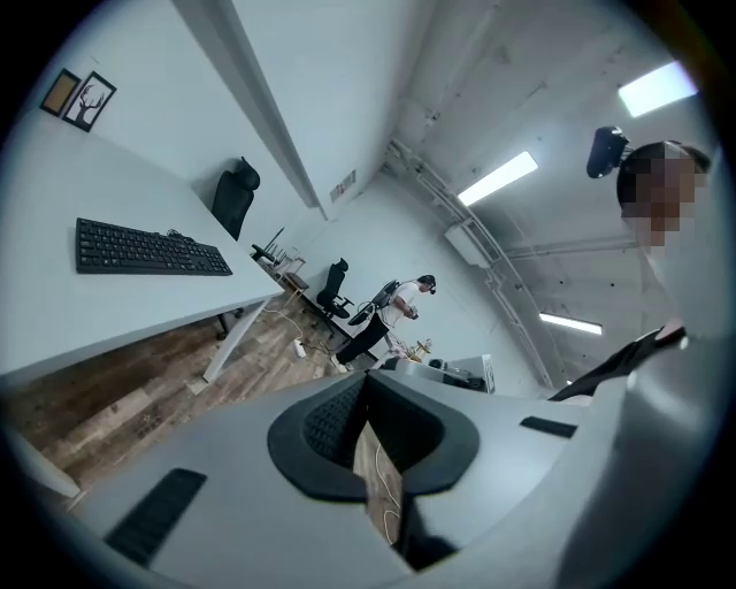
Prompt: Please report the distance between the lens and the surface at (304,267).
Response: 312 centimeters

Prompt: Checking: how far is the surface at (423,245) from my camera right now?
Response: 328 centimeters

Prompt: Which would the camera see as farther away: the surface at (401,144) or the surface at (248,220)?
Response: The surface at (401,144)

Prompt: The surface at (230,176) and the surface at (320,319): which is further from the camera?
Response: The surface at (320,319)

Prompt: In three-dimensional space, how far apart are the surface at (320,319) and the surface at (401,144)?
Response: 312 centimeters

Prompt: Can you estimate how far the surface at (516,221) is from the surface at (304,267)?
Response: 362 centimeters

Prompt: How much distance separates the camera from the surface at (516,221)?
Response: 197 centimeters

